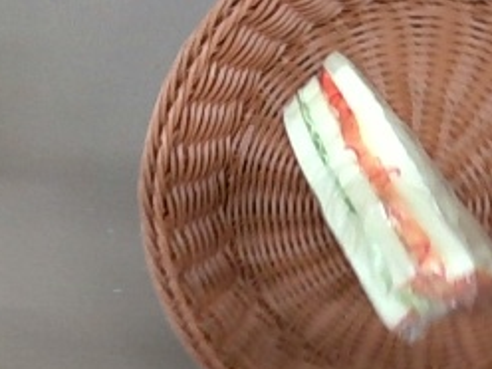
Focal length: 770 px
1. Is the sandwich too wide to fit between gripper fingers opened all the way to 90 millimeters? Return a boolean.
False
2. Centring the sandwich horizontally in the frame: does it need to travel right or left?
left
